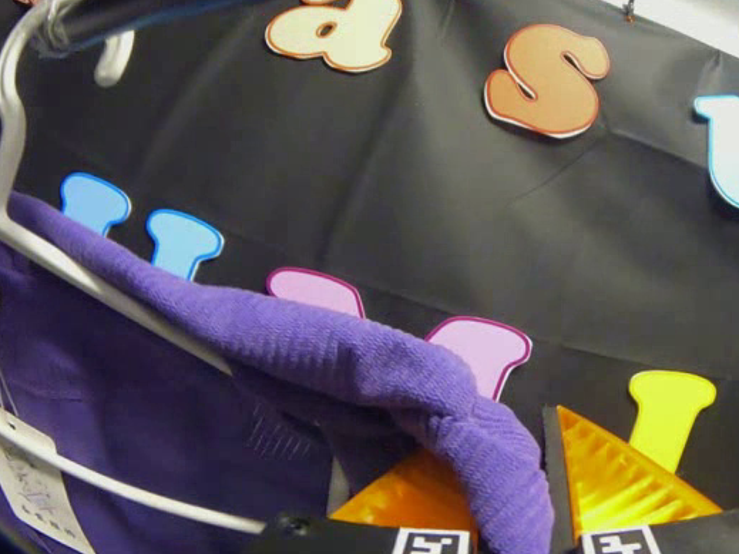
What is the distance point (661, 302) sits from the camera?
0.552 meters

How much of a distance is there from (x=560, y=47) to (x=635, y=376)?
0.627m

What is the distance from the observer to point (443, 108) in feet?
2.053

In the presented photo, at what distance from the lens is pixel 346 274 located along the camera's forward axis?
1.944 feet

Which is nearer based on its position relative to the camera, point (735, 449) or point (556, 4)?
point (735, 449)

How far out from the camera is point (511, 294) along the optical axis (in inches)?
22.50

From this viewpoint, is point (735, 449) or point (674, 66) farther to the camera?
point (674, 66)

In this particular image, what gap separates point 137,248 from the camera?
615mm

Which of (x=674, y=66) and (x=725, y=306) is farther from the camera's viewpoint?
(x=674, y=66)

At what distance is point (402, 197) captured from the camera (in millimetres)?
604

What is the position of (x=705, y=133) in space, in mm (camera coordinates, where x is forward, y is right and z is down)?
(601, 581, -276)

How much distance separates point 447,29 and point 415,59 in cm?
9.9

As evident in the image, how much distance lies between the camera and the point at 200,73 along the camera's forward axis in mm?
645

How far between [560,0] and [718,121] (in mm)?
417

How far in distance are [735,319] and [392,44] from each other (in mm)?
753

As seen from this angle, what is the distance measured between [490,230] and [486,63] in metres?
0.321

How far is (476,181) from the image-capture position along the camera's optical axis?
60.4 cm

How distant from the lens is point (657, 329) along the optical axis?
0.545m

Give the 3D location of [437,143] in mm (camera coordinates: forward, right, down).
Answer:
(616, 93, -214)

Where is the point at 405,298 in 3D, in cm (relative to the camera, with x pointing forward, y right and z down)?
(58.2, 4.4, 3.1)

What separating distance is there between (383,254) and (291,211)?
0.142 m
